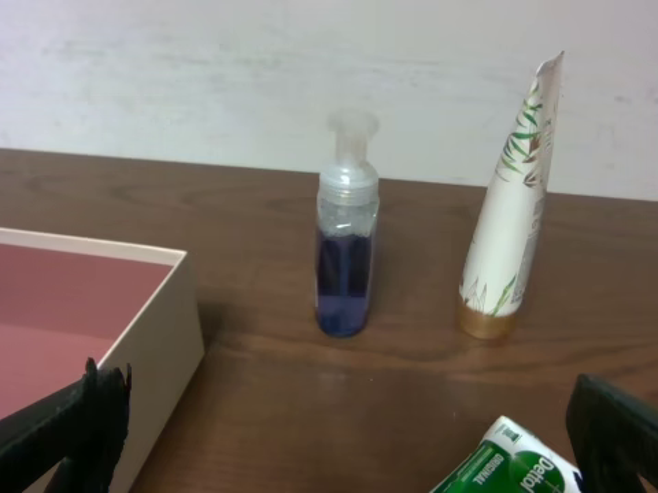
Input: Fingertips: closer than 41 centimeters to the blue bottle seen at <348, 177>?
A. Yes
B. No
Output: A
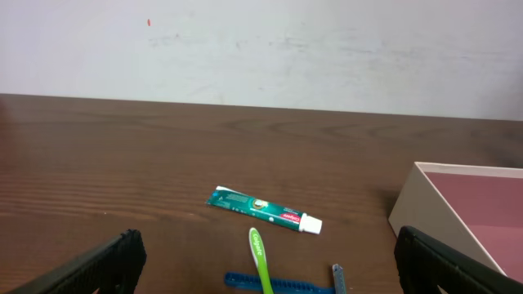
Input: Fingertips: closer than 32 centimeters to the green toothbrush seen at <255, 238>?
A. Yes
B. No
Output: A
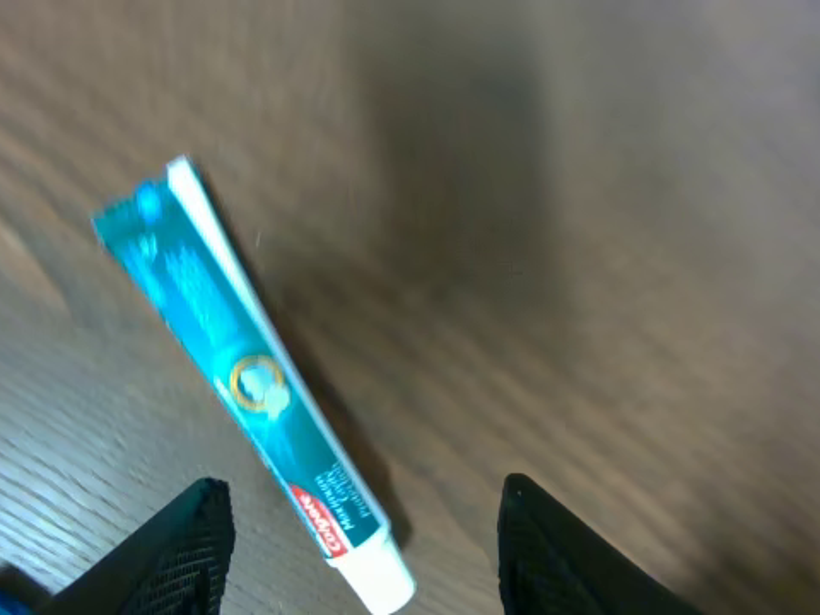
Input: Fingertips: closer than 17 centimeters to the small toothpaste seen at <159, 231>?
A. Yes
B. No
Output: A
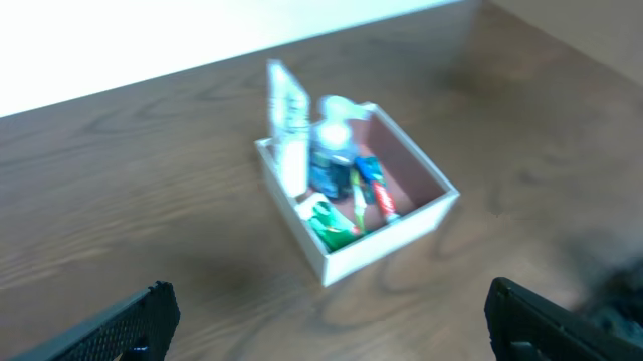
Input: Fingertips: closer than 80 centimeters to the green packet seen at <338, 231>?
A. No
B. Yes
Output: B
